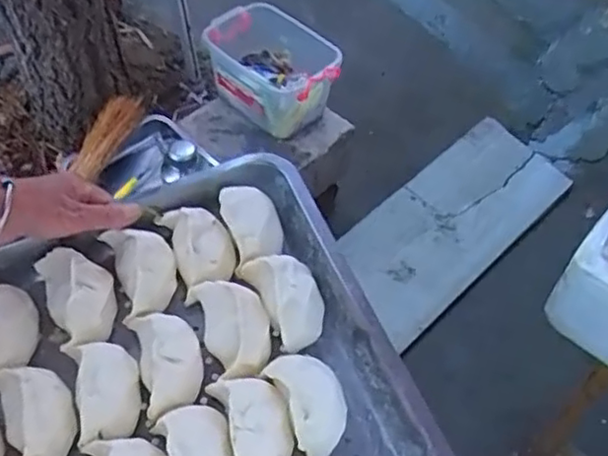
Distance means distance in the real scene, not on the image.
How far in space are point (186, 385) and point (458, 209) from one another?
4.090 feet

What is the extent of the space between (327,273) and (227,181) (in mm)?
135

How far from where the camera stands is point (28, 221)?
52.6 cm

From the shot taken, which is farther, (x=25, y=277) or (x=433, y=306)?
(x=433, y=306)

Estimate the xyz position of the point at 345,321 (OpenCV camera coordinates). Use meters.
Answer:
(0.036, 0.082, 0.562)

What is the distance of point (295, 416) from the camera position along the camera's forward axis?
0.502 m

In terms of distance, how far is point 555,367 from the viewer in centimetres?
138.0

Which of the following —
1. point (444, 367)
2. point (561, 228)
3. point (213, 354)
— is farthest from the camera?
point (561, 228)

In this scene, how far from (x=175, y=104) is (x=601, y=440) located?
4.192ft

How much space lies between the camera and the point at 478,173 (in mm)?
1739

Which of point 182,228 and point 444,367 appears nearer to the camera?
point 182,228

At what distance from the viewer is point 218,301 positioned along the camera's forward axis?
0.554 metres

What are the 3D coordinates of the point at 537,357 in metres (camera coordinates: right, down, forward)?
(0.513, 0.284, 1.405)

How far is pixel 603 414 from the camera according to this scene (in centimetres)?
131.0

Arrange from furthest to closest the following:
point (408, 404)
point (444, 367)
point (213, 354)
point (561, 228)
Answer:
1. point (561, 228)
2. point (444, 367)
3. point (213, 354)
4. point (408, 404)

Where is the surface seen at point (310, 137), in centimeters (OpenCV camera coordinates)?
(1.6, -20.4, 147.1)

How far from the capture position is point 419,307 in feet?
4.899

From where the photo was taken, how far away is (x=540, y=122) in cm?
188.6

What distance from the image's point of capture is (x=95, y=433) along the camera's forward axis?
49.6 cm

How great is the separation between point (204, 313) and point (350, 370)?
0.137m

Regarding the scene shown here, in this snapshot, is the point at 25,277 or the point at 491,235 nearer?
the point at 25,277

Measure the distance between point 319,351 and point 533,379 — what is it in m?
0.976

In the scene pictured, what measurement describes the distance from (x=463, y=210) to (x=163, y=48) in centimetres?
89.8
